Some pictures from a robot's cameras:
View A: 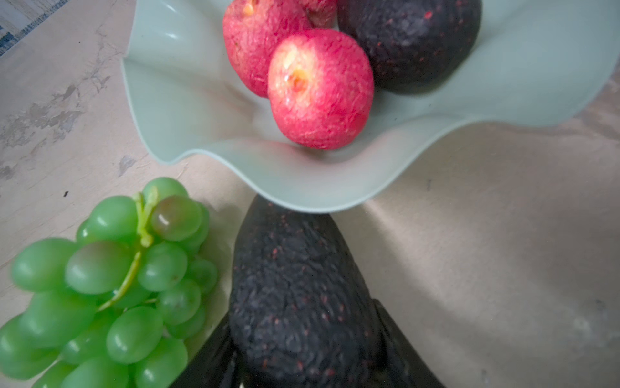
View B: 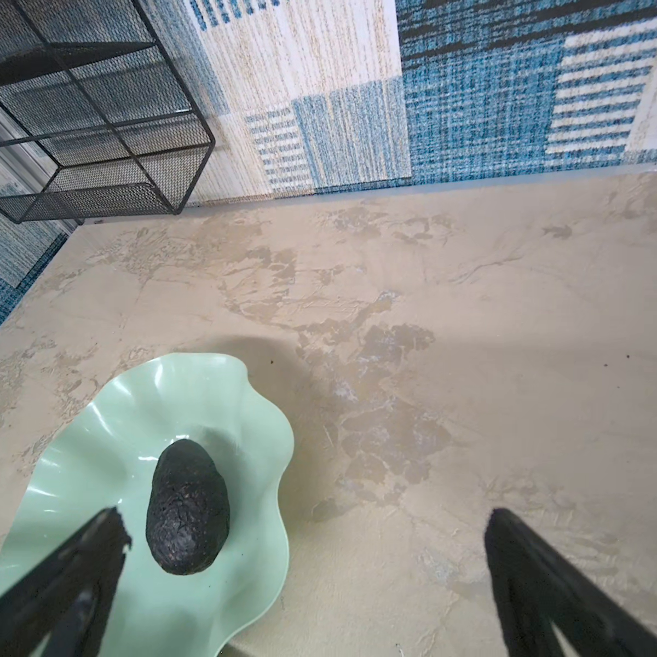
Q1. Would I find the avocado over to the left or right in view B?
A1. Left

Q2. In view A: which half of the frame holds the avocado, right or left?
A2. Right

